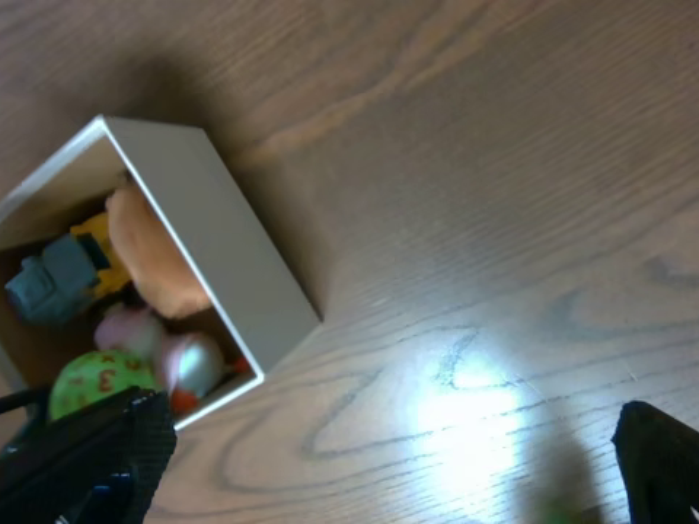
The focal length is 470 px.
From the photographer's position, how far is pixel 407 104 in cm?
33.7

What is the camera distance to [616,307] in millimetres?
319

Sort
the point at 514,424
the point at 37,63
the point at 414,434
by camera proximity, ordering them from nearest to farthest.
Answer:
the point at 514,424, the point at 414,434, the point at 37,63

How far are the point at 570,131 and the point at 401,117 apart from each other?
0.386 feet

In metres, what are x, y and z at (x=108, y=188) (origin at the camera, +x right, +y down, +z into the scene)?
(-0.184, -0.057, 0.379)

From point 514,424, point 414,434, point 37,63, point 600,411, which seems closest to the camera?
point 600,411

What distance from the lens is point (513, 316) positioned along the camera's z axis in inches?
13.46

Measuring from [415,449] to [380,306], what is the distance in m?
0.12

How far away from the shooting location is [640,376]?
1.056 feet

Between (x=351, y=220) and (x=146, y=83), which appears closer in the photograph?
(x=351, y=220)

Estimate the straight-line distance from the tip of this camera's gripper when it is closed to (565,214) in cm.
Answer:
27.4

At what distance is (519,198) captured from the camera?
0.33 meters

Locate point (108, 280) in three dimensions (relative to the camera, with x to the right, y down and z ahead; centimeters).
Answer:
(-18.3, 1.4, 37.7)

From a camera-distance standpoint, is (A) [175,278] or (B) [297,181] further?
(B) [297,181]

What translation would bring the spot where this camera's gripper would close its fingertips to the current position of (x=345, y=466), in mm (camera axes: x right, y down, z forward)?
(-11, 141, 313)

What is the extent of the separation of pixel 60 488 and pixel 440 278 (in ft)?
1.00

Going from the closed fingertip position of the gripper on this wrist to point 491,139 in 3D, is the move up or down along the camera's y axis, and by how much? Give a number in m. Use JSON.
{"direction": "up", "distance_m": 0.121}

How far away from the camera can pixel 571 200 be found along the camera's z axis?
315 millimetres

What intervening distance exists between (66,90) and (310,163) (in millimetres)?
227

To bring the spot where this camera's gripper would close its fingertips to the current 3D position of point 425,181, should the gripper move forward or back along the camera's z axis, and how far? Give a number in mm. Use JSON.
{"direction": "forward", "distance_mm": 249}

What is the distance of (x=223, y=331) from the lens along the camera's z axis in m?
0.41

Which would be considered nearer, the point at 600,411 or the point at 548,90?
the point at 548,90

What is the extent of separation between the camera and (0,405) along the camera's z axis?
0.31m

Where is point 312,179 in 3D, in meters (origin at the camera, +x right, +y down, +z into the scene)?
(-0.028, -0.064, 0.370)

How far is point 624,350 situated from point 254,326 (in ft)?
0.85

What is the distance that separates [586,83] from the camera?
299 mm

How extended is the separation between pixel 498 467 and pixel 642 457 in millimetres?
317
